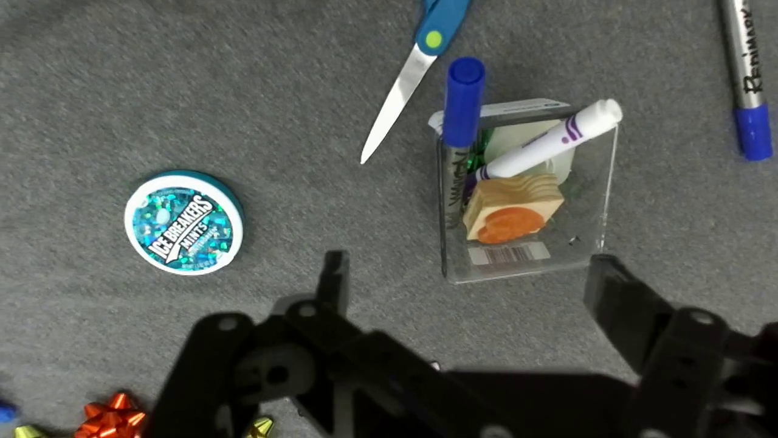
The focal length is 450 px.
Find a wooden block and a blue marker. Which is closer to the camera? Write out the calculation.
Wooden block: pixel (514, 202), depth ≈ 26.7 cm
Blue marker: pixel (465, 81), depth ≈ 18.1 cm
Comparison: 18.1 < 26.7
Closer: blue marker
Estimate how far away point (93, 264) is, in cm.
33.6
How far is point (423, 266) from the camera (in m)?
0.374
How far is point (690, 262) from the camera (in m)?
0.403
